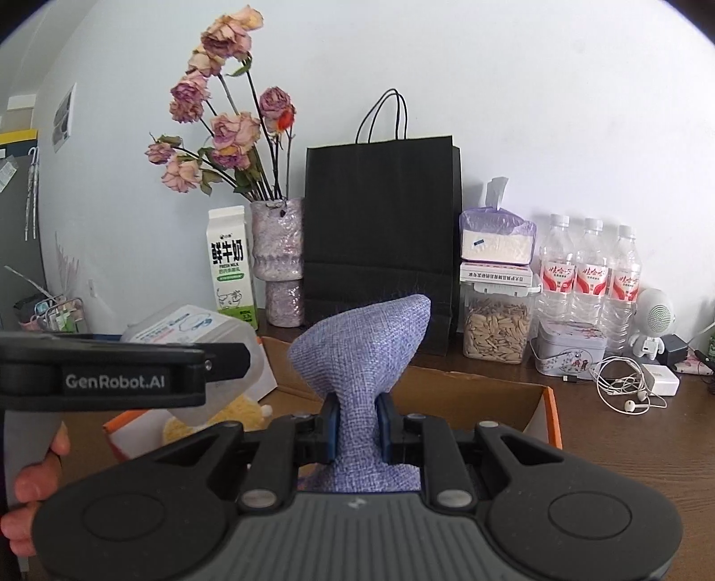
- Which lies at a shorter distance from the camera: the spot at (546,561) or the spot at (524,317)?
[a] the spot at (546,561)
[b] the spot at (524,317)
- [a]
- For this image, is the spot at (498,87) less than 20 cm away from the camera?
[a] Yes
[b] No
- [b]
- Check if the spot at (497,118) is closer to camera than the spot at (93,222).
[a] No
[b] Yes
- [b]
